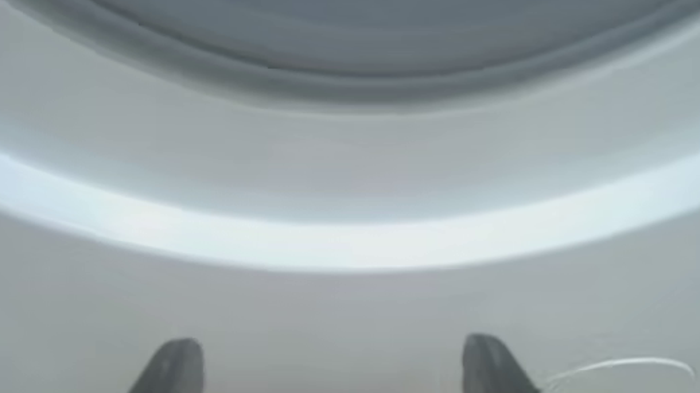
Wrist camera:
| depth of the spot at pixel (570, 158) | 288 mm |
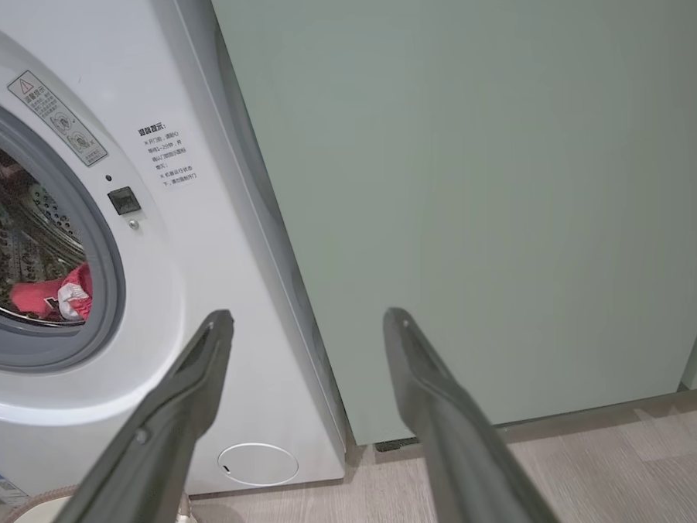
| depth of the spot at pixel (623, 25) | 304 mm |
